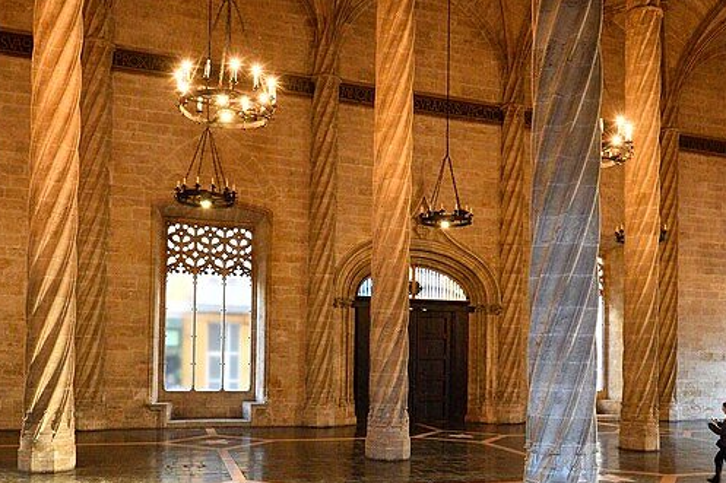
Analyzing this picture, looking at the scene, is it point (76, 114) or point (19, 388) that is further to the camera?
point (19, 388)

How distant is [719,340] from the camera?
1998 centimetres

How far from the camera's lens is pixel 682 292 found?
19995 mm

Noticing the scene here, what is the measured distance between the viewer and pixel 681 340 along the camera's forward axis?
19629 millimetres

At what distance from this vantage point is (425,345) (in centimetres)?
1797

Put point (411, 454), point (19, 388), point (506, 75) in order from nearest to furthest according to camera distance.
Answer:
point (411, 454) → point (19, 388) → point (506, 75)

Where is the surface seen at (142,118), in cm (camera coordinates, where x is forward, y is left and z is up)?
(1635, 488, 259)

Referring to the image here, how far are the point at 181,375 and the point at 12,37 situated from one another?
796 centimetres

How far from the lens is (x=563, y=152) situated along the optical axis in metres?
6.52

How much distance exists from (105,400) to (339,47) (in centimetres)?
1001

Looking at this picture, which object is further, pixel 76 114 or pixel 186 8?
pixel 186 8

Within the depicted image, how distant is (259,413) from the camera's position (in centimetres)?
1579

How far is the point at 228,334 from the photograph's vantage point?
16458 millimetres

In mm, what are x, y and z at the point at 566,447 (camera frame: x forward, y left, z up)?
(5977, -1827, -1862)

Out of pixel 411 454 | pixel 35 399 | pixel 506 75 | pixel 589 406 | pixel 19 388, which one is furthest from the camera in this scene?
pixel 506 75

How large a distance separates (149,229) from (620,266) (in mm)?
12898

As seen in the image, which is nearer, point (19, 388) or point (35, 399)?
point (35, 399)

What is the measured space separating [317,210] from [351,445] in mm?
6406

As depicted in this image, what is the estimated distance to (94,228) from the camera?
14683 mm

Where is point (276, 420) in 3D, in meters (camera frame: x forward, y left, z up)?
(15.95, 1.99, -4.27)

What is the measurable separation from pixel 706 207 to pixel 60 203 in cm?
1802

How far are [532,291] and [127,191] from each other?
11768mm

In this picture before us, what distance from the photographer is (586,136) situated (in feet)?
21.4
